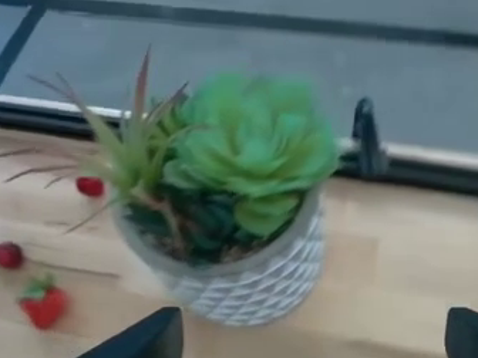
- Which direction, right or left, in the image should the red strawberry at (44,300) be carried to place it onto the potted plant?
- right
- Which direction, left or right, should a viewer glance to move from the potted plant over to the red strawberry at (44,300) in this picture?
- left
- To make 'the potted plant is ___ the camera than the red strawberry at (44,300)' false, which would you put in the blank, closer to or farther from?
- farther from
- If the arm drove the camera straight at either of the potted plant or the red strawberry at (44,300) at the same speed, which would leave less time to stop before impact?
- the potted plant
